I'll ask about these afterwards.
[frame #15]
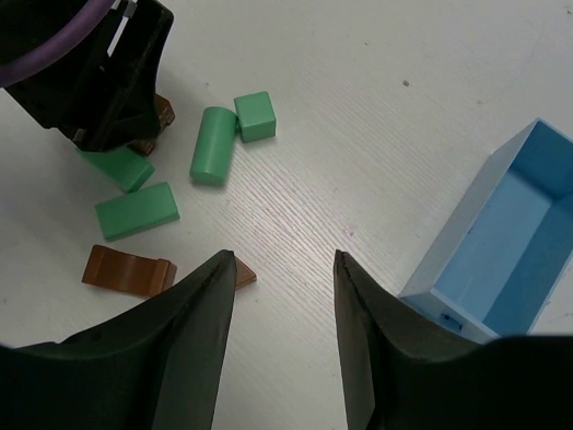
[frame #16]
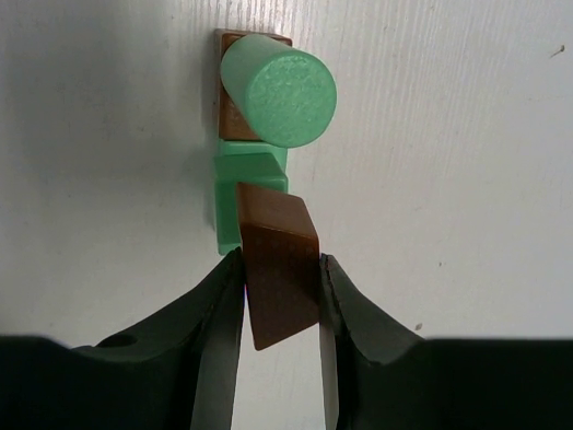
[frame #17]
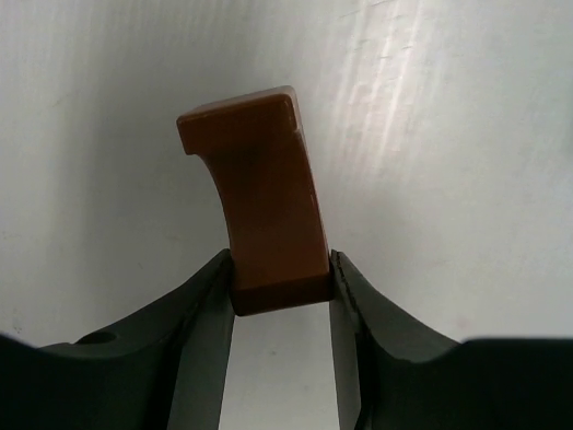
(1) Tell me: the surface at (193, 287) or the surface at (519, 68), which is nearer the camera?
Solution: the surface at (193, 287)
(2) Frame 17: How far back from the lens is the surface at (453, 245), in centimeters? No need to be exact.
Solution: 18 centimeters
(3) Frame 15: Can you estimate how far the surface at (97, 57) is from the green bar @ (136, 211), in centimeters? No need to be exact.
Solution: 14 centimeters
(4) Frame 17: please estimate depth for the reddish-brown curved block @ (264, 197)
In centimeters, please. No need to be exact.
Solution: 13 centimeters
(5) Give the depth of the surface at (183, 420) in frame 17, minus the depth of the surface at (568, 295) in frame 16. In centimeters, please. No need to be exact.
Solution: -27 centimeters
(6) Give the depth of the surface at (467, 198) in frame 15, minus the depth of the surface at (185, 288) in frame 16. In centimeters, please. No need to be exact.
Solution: 11 centimeters
